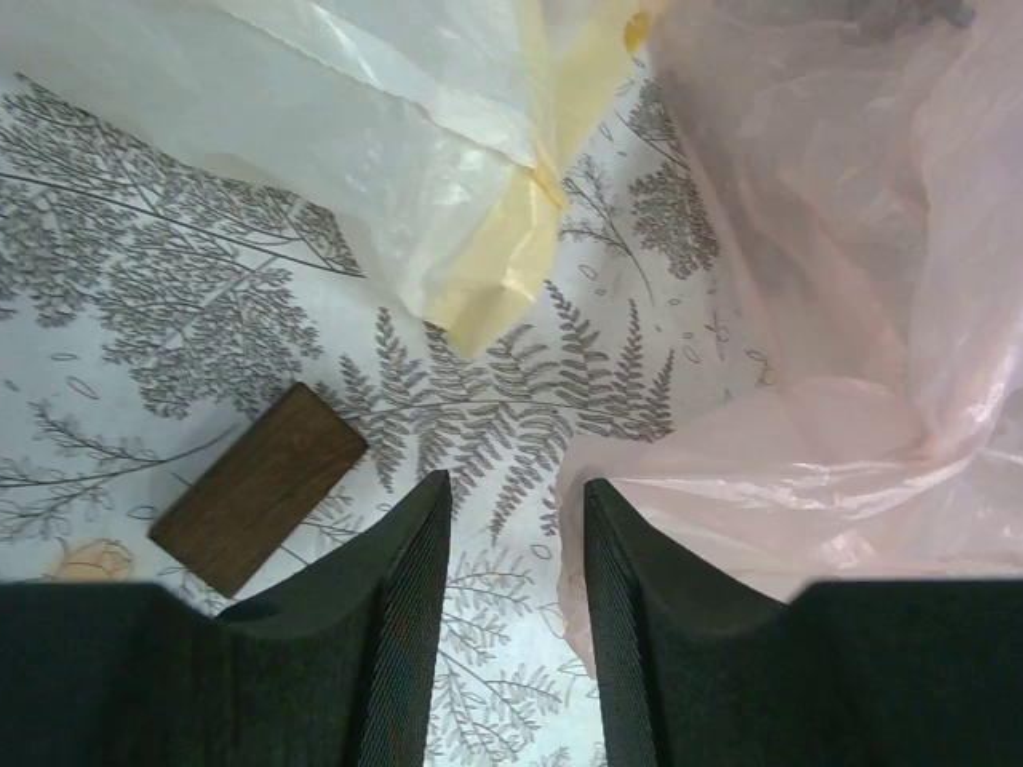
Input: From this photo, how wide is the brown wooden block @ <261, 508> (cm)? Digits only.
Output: 2.9
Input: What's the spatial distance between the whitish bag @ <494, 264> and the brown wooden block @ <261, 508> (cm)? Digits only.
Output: 9.8
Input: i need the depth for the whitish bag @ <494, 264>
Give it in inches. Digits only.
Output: 7.7
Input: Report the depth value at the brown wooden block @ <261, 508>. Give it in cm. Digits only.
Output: 19.9
